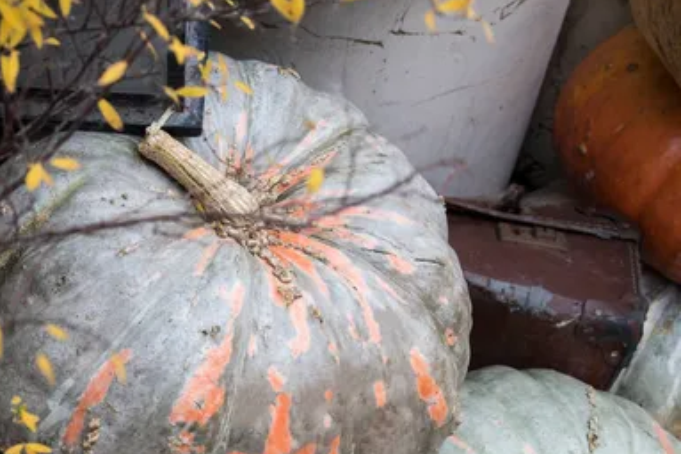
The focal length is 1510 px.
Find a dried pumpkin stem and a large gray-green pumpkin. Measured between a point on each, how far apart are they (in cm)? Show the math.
Dried pumpkin stem: pixel (196, 173), depth ≈ 105.6 cm
Large gray-green pumpkin: pixel (224, 316), depth ≈ 101.1 cm
Gap in the image plane ≈ 10.1 cm
Depth gap = 105.6 - 101.1 = 4.5 cm
Total distance = √(gap in the image plane² + depth gap²) = √(10.1² + 4.5²) = 11.1 cm
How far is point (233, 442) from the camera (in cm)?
101.0
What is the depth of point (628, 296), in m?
1.292
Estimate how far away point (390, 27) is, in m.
1.394
